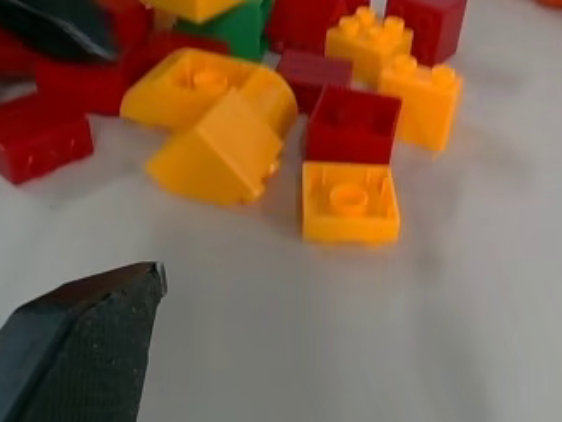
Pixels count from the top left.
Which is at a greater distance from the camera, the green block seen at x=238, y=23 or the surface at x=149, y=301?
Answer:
the green block seen at x=238, y=23
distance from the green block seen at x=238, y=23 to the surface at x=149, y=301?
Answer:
22.2 centimetres
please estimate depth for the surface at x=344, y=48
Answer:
30.4 centimetres
